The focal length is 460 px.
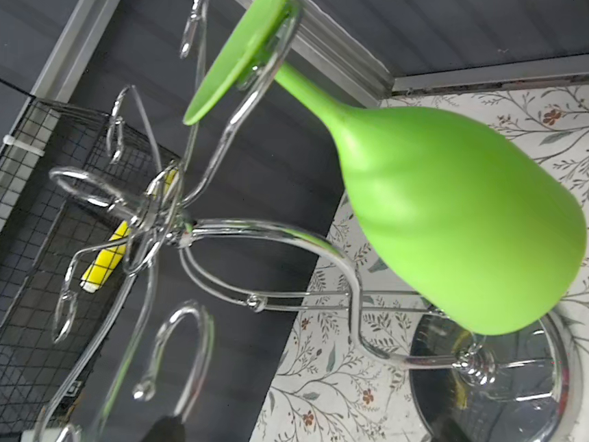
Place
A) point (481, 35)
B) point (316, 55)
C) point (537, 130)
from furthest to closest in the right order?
1. point (316, 55)
2. point (481, 35)
3. point (537, 130)

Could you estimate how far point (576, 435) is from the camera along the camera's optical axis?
343 millimetres

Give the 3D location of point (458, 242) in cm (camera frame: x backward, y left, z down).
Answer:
(-18.5, -6.6, 0.7)

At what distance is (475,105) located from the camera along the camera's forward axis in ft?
1.68

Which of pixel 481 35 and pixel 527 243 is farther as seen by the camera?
pixel 481 35

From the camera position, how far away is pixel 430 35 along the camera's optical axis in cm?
53.9

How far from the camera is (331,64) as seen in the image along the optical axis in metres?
0.64

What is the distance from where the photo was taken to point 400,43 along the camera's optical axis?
0.58 metres

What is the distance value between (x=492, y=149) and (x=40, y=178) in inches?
17.26

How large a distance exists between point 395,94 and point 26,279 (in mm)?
500

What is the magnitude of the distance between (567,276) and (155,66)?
46.6 centimetres

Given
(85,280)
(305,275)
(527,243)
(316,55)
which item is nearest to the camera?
(527,243)

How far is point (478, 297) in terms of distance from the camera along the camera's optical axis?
0.652 ft

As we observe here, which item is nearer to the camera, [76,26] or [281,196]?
[76,26]

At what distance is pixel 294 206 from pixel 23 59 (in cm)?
35.8

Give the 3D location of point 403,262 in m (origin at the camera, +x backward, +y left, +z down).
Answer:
(-0.197, -0.046, 0.016)

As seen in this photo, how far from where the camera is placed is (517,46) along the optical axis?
490mm

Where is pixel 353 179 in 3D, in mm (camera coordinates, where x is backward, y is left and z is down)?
(-196, -25, -18)

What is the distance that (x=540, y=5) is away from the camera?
419mm

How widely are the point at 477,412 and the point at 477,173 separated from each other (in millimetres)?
269

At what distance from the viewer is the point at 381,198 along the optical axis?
0.617ft

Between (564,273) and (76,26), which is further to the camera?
(76,26)

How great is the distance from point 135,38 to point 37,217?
206mm
